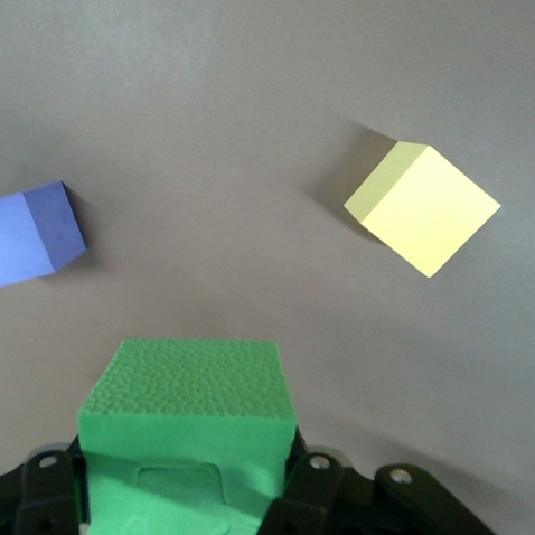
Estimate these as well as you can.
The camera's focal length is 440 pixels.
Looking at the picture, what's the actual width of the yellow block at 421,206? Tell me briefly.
0.080 m
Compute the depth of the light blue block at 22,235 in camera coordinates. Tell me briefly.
It's roughly 0.302 m from the lens.
